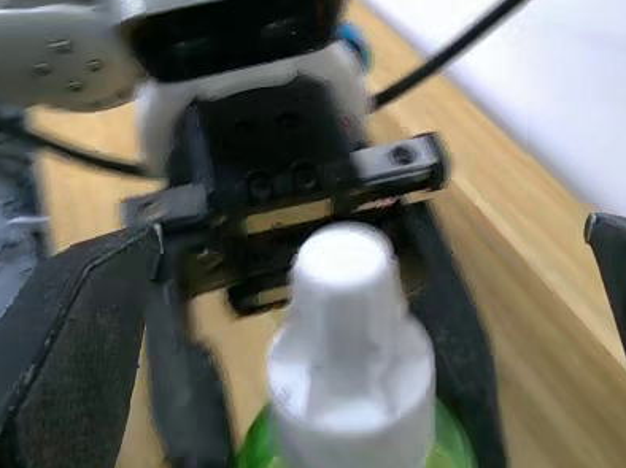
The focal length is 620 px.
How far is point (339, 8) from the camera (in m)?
0.111
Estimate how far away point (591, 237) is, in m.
0.103
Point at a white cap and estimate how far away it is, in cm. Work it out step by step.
Location: (350, 359)
Endpoints: (269, 364), (432, 364)
Span in pixels = 432 - 269 = 163 px
Physical span ~ 2.3 cm
Distance from the camera = focal length * physical span / span in pixels = 620 * 2.3 / 163 = 8.7 cm
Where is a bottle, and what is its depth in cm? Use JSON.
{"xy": [353, 464], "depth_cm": 8.5}
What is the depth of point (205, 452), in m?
0.109
